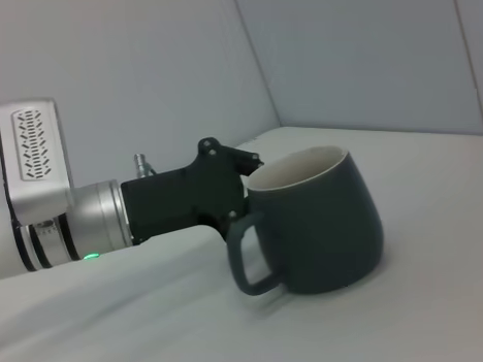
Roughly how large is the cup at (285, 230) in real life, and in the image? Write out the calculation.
True span ≈ 10.9 cm
Opposite edges: (229, 249), (372, 202)
Apparent span = √((372 - 229)² + (249 - 202)²) = 151 px
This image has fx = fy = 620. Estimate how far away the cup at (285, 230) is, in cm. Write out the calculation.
Depth = focal length × true span / apparent span = 620 × 10.9 / 151 = 44.8 cm
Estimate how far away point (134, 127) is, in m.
0.86
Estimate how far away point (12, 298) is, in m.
0.68
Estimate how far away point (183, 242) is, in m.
0.65
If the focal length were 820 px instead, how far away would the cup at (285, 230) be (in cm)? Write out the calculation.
Depth = focal length × true span / apparent span = 820 × 10.9 / 151 = 59.2 cm
